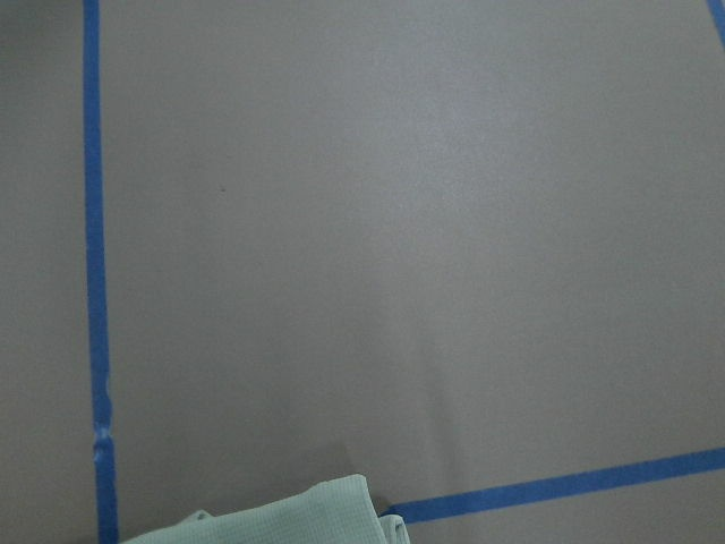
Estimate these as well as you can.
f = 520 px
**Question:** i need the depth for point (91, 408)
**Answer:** About 27 cm.

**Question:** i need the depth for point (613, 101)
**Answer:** About 32 cm.

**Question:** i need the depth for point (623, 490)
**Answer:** About 26 cm.

